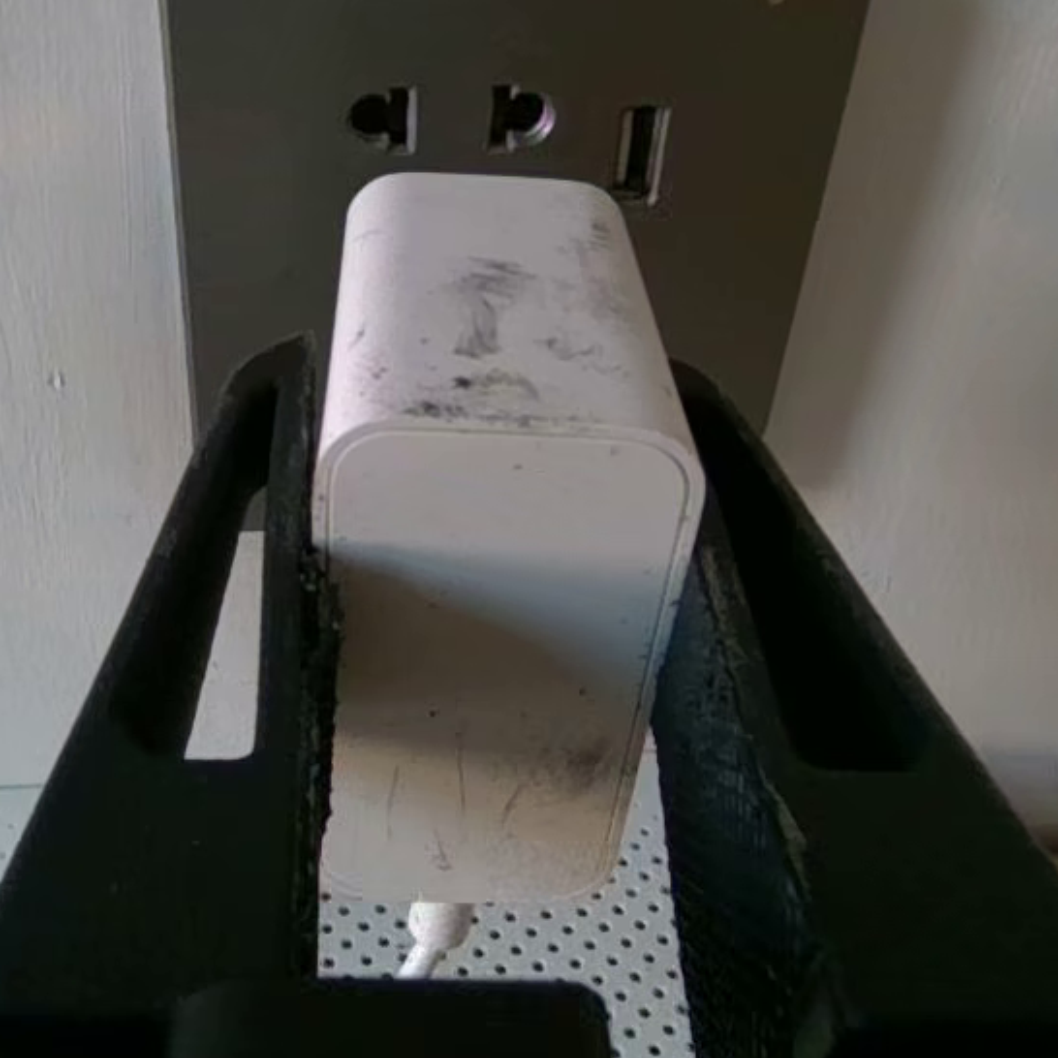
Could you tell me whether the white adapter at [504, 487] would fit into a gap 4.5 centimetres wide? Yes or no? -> Yes
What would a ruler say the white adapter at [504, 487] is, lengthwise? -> 7.0 centimetres end to end.
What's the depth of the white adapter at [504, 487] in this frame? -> It's roughly 9.4 centimetres from the lens.
